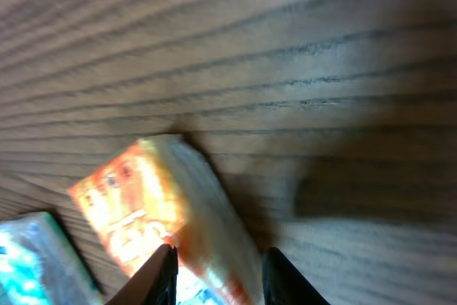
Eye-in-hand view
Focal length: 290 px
Operator: My hand camera: how far up or down to the orange snack bag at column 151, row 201 from my aim? Roughly is fine.
Robot: In the wrist camera image, the vertical offset of the orange snack bag from the gripper's pointing line is 2 centimeters up.
Operator: right shift needed to reach the orange snack bag?
Robot: no
